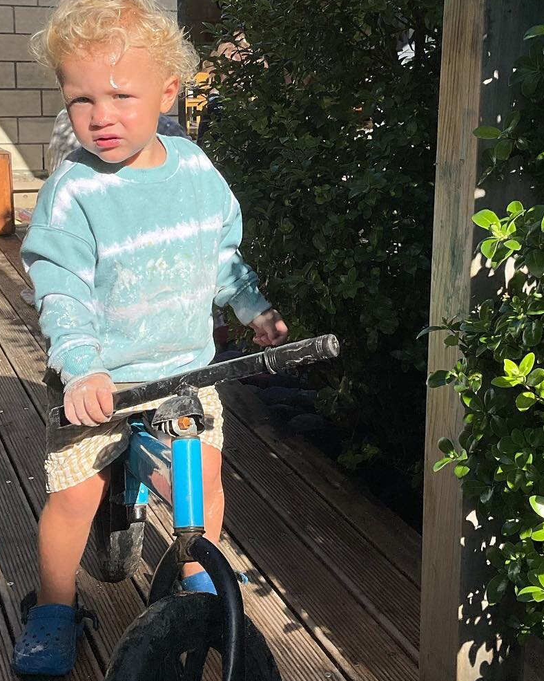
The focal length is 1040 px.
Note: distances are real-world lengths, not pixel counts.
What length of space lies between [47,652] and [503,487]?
118 centimetres

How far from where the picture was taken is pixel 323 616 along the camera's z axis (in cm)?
269

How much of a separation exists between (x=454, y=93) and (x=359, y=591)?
1443 mm

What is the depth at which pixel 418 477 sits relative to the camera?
312 cm

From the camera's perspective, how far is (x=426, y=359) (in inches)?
110

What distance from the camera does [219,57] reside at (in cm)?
362

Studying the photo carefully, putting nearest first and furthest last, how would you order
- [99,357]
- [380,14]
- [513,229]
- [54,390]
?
[513,229]
[99,357]
[54,390]
[380,14]

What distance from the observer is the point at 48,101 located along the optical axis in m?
8.17

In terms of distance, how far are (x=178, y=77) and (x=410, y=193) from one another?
907 mm

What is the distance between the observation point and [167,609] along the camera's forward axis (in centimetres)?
184

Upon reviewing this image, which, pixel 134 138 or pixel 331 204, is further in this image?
pixel 331 204

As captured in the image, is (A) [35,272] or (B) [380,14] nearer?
(A) [35,272]

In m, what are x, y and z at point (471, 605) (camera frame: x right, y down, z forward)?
(0.39, 0.51, 2.07)

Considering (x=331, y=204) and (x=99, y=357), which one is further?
(x=331, y=204)

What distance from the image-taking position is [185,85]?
2711 millimetres

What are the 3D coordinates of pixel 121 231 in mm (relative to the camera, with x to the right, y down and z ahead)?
(-312, -226, 2159)

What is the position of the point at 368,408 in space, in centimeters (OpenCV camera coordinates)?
(31, 21, 332)

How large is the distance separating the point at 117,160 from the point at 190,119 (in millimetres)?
5104

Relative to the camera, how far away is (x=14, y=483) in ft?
11.3

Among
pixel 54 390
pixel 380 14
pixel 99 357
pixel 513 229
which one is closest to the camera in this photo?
pixel 513 229

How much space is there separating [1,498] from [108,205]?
1512mm

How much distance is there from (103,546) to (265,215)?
113 centimetres

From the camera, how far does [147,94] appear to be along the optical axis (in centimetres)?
206
